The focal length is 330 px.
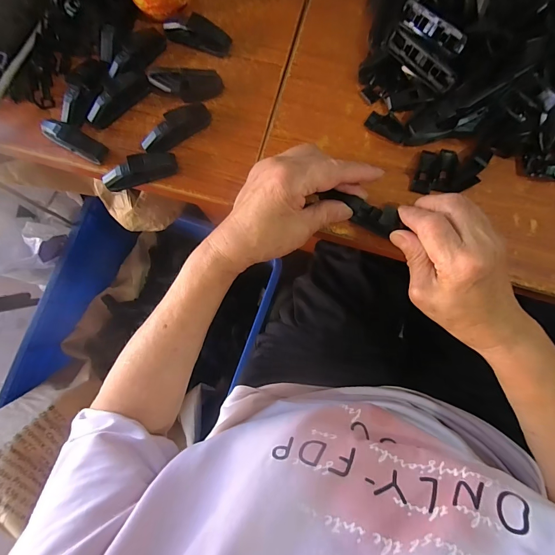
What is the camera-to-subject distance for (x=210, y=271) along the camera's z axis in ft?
0.930

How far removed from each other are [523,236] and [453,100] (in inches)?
5.84

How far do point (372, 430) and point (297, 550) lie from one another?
0.125m

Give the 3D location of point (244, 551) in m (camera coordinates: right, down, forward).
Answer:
(-0.018, 0.152, 0.181)

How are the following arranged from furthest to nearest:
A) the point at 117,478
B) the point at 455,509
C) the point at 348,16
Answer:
the point at 348,16, the point at 117,478, the point at 455,509

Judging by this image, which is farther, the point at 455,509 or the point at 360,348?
the point at 360,348

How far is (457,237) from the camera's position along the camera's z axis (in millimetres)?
244

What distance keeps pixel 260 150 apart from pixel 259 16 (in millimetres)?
156

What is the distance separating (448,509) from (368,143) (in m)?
0.311

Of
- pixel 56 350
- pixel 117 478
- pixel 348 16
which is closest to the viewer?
pixel 117 478

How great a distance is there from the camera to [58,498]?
219mm

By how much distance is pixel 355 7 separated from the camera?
1.139 feet

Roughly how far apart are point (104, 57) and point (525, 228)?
18.24 inches

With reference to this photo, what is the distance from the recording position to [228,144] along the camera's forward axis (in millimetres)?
335

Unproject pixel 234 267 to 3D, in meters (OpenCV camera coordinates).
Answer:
(-0.038, -0.009, 0.290)

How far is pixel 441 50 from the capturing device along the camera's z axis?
0.308 meters

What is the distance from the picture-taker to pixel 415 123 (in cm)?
32.4

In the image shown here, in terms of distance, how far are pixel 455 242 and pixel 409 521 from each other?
7.51 inches

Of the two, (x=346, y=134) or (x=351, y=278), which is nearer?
(x=346, y=134)

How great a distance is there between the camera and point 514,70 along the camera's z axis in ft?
0.956

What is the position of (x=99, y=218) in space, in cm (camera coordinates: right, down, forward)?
(-37.6, -12.4, 69.0)

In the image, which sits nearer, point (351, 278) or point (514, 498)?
point (514, 498)

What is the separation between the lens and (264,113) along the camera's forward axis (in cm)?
33.7
